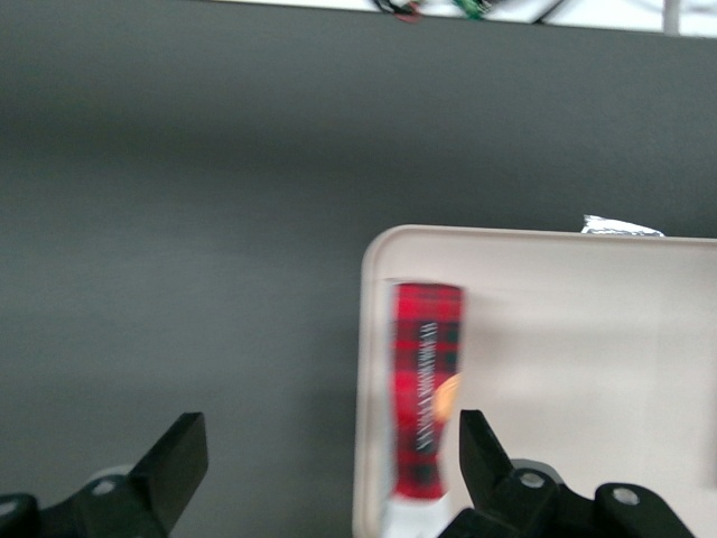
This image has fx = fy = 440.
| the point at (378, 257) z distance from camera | 0.339 meters |
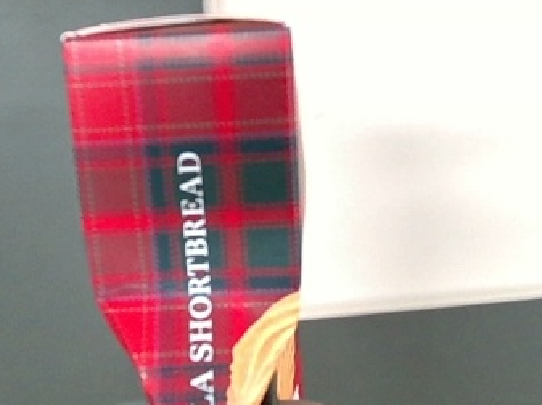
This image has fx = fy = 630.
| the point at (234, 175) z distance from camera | 0.111 meters |
